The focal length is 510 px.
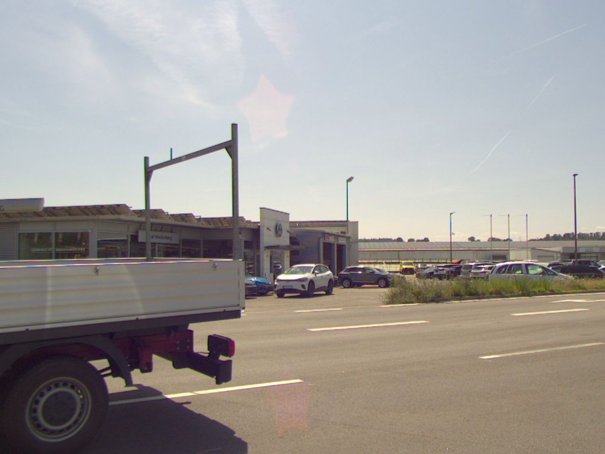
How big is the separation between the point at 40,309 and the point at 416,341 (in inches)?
246

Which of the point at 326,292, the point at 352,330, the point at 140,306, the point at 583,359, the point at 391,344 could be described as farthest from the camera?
the point at 326,292

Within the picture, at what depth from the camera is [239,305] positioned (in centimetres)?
441

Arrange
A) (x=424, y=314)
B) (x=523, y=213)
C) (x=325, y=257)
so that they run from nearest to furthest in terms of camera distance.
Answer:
1. (x=424, y=314)
2. (x=325, y=257)
3. (x=523, y=213)

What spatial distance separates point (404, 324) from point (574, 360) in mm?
3906

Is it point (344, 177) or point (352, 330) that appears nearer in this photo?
point (352, 330)

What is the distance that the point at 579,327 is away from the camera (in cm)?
1013

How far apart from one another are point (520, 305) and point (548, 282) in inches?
242

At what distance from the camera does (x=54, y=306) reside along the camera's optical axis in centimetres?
352

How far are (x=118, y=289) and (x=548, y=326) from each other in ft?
30.4

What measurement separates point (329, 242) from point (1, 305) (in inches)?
1733

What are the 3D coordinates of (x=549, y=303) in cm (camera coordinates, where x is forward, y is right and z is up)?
(1471, 708, -212)

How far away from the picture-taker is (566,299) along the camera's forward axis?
52.3ft

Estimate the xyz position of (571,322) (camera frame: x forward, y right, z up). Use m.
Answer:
(10.88, 5.70, -1.95)

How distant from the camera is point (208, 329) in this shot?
4808 millimetres

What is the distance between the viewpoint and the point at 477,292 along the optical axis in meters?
17.5

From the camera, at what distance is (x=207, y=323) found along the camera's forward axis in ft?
15.8

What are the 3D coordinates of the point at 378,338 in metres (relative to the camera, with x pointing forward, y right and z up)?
(8.75, 1.29, -1.84)

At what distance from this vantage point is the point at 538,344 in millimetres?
8286

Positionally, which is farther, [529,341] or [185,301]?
[529,341]

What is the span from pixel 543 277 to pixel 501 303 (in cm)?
637

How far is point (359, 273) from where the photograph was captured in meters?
36.7
